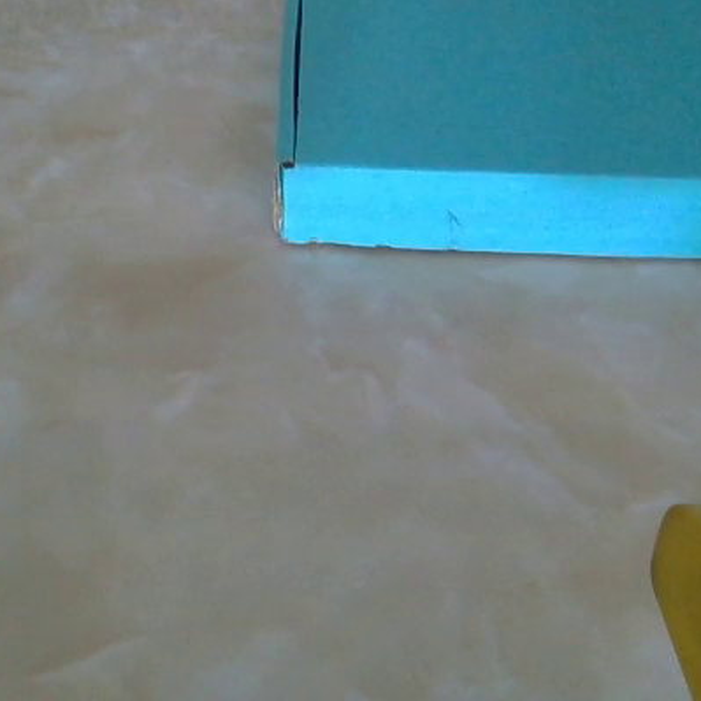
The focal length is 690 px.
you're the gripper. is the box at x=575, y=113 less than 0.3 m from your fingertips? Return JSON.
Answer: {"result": true}
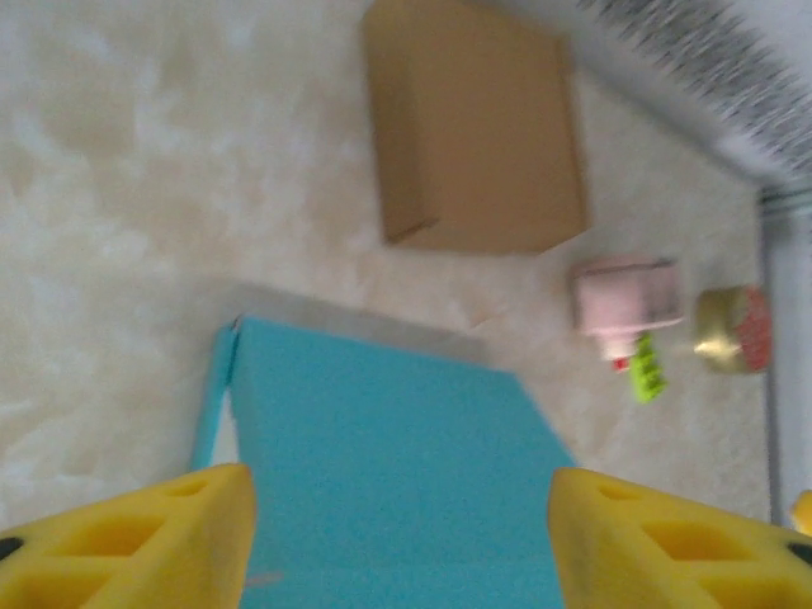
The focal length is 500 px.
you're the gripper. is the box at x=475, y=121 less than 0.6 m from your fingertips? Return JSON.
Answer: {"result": true}
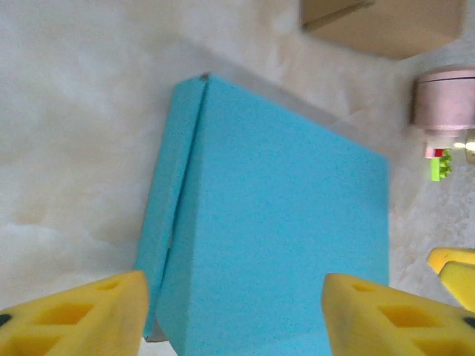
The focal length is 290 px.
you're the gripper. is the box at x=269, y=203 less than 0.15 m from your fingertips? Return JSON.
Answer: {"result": true}
